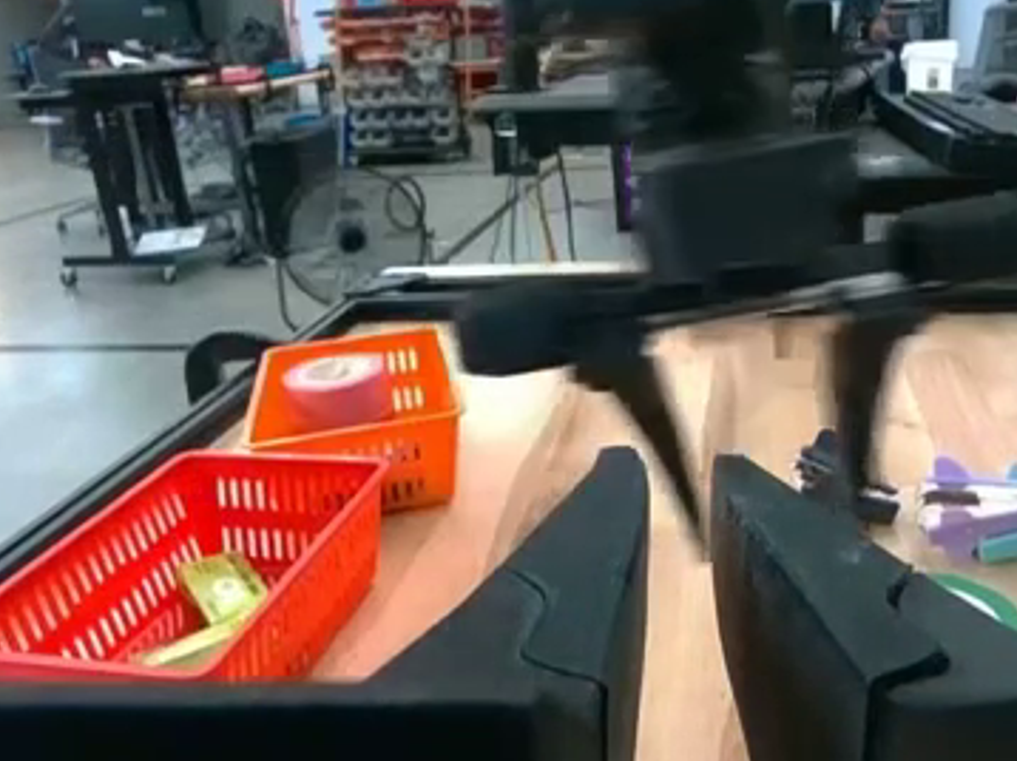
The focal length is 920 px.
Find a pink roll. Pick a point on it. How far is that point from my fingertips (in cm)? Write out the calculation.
Where the fingertips would meet: pixel (678, 494), depth ~ 11.0 cm
Pink roll: pixel (336, 384), depth ~ 57.7 cm
Forward = object depth - fingertip depth = 57.7 - 11.0 = 46.7 cm
Right of the fingertips ~ -17.1 cm
Down from the fingertips ~ 1.3 cm
Straight-line distance = sqrt(forward**2 + right**2 + down**2) = sqrt(46.7**2 + (-17.1)**2 + 1.3**2) = 49.7 cm
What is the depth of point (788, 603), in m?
0.075
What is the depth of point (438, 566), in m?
0.491
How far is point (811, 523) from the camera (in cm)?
8.5
